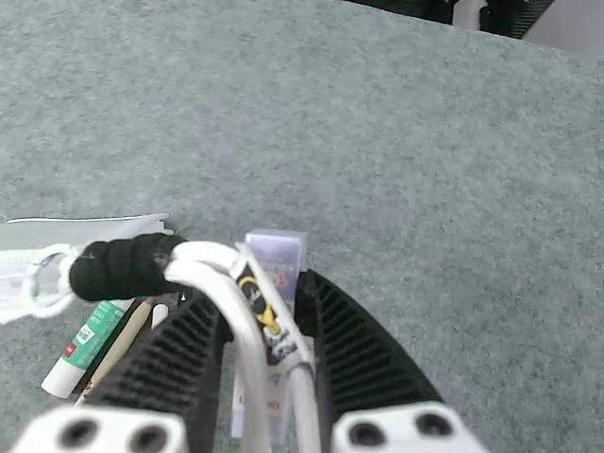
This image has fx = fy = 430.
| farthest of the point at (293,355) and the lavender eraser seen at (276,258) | The lavender eraser seen at (276,258). |
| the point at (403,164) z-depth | 14.6 inches. |
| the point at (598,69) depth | 16.5 inches. |
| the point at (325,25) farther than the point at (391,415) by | 13.3 inches. |
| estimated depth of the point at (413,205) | 14.2 inches. |
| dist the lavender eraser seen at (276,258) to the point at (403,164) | 10.4 inches. |
